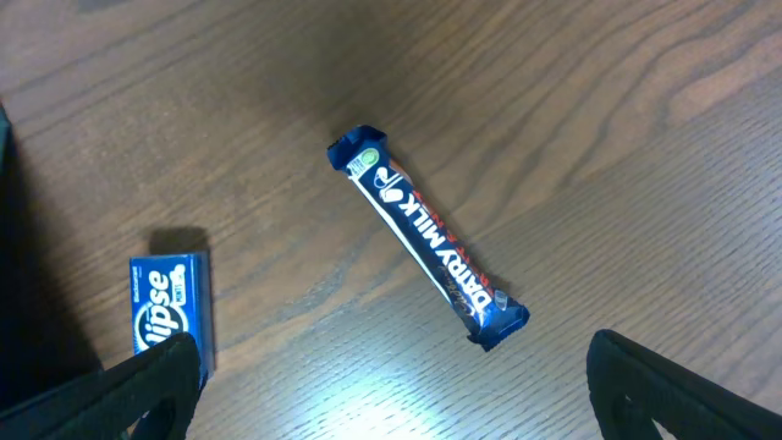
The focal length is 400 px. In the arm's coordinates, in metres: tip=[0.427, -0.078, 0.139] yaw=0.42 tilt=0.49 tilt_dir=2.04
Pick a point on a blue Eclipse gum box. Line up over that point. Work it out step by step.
Blue Eclipse gum box: pixel (169, 276)
Going straight down, the gripper lands at: (393, 289)
Gap right in the picture ≈ -0.128 m
Gap up in the picture ≈ 0.008 m
Picture right, in the arm's axes = (cos(yaw), sin(yaw)) = (cos(0.42), sin(0.42)) = (0.913, 0.408)
Picture up, in the arm's axes = (-sin(yaw), cos(yaw)) = (-0.408, 0.913)
Move = gap right · picture right + gap up · picture up = -0.128 · (0.913, 0.408) + 0.008 · (-0.408, 0.913) = (-0.120, -0.045) m
New position = tip + move = (0.427, -0.078) + (-0.120, -0.045) = (0.307, -0.123) m
Distance to move = √((-0.120)² + (-0.045)²) = 0.128 m
Lined up already (within 0.02 m)? 0.128 ≥ 0.02, so no
